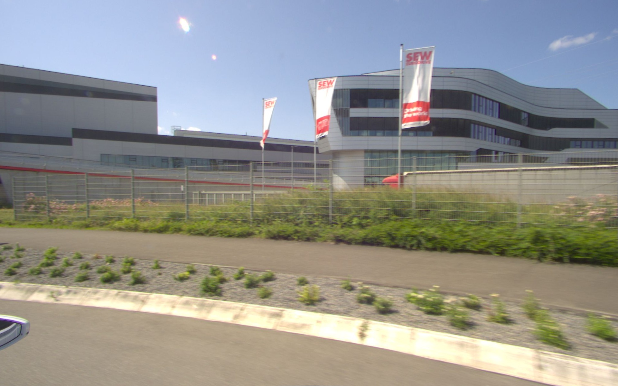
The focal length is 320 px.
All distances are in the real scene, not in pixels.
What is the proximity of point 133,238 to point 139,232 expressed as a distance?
4.54 ft

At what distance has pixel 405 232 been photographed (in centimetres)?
717

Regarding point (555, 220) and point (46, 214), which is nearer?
point (555, 220)

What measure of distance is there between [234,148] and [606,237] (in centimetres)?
7486

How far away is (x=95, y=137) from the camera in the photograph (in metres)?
61.4

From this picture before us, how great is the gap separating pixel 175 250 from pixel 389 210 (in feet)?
17.5

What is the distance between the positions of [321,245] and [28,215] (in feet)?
48.1

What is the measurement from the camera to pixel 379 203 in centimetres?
849

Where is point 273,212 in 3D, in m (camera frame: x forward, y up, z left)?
(9.33, -0.39, 1.05)

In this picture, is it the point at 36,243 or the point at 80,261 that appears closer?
the point at 80,261

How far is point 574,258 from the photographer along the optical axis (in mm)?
5715

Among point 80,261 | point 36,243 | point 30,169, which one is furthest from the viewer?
point 30,169

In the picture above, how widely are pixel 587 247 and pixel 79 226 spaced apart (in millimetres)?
15206

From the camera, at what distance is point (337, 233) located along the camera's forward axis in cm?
801

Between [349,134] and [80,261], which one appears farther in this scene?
[349,134]

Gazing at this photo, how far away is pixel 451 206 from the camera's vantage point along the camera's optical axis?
25.9ft

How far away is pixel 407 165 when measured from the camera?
7620mm

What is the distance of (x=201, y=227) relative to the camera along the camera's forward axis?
9.55 m

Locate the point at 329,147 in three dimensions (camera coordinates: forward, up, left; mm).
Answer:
(49063, 7751, -3129)

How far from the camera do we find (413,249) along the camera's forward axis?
7.00 meters

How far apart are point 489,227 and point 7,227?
17116mm

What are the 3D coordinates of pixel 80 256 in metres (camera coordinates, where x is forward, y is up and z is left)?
(7.04, -1.23, 5.10)

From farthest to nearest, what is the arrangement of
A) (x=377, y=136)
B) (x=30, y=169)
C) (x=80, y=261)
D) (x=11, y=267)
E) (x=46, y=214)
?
(x=377, y=136) → (x=30, y=169) → (x=46, y=214) → (x=80, y=261) → (x=11, y=267)
